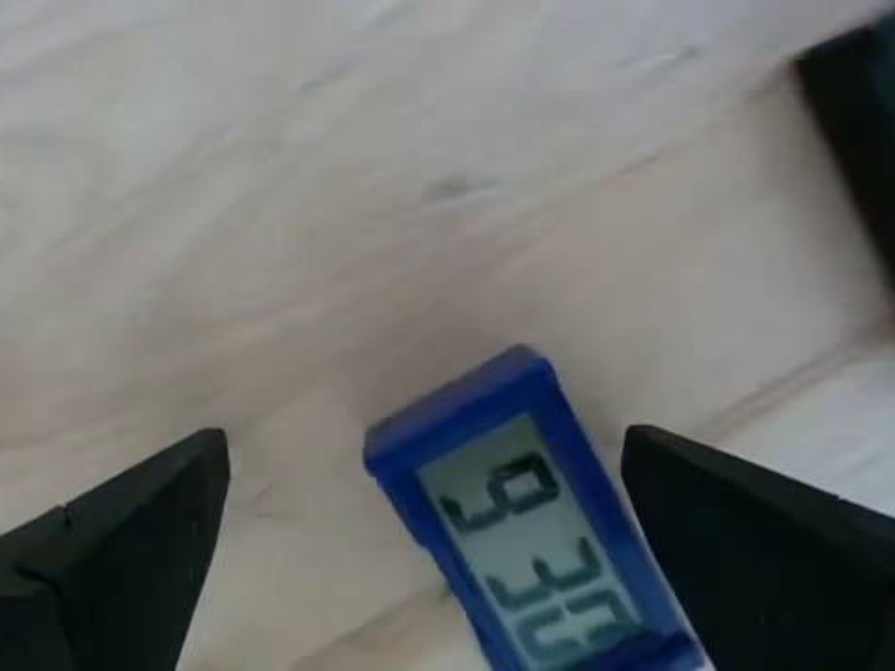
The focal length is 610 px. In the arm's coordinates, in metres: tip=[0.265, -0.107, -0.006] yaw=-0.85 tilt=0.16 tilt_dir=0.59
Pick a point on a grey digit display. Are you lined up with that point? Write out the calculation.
Grey digit display: at (539, 522)
Where the gripper would land: (422, 446)
Error right in the picture ~ 0.021 m
Error up in the picture ~ -0.014 m
Picture right, in the arm's axes = (cos(yaw), sin(yaw)) = (cos(-0.85), sin(-0.85)) = (0.660, -0.751)
Picture up, in the arm's axes = (-sin(yaw), cos(yaw)) = (0.751, 0.660)
Move = error right * picture right + error up * picture up = 0.021 * (0.660, -0.751) + (-0.014) * (0.751, 0.660) = (0.003, -0.025) m
Target = tip + move = (0.265, -0.107) + (0.003, -0.025) = (0.268, -0.132) m
Length of the move = sqrt(0.003**2 + (-0.025)**2) = 0.025 m
Lined up (within 0.02 m)? 0.025 >= 0.02, so no
